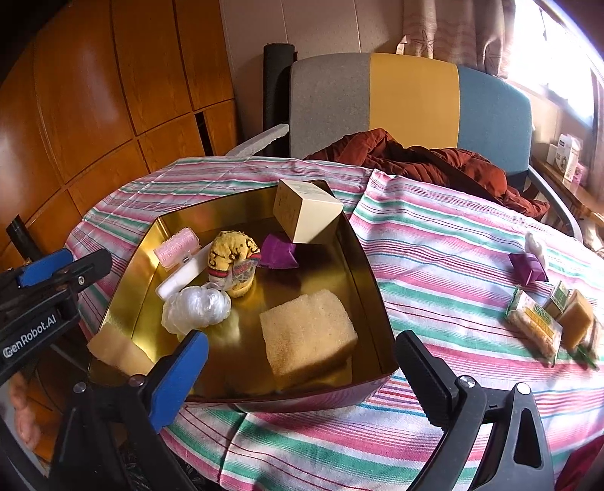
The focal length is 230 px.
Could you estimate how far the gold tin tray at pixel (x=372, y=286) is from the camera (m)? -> 0.184 m from the camera.
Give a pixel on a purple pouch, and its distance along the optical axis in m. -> (x=279, y=250), 0.256 m
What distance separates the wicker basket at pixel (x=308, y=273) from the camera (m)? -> No wicker basket in view, so I can't say.
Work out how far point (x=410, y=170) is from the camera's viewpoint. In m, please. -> Estimated at 0.478 m.
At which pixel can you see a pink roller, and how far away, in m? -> (x=177, y=244), 0.291 m
